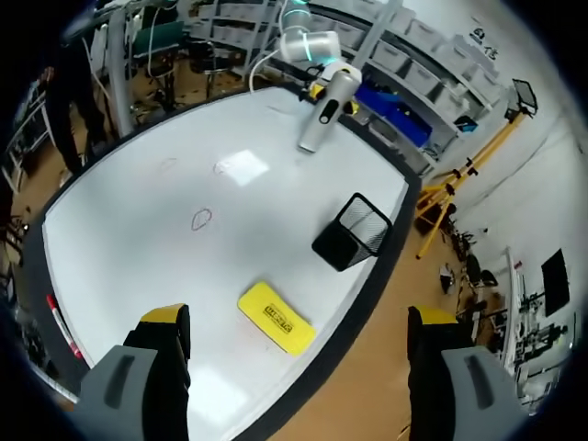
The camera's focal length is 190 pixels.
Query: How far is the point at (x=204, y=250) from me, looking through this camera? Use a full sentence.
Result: Along the camera's viewing axis, the point at (x=204, y=250) is 10.5 in out.
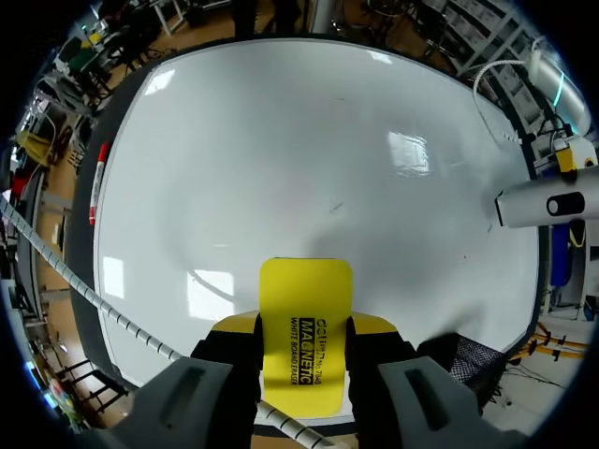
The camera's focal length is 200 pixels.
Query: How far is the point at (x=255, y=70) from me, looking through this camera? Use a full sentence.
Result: Along the camera's viewing axis, the point at (x=255, y=70) is 8.2 in out.
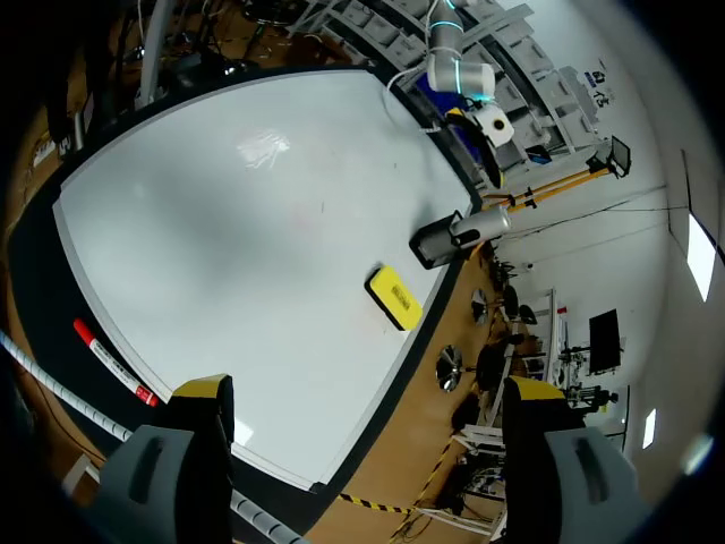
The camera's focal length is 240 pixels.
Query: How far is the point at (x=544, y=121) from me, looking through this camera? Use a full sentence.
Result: Along the camera's viewing axis, the point at (x=544, y=121) is 44.2 in out.
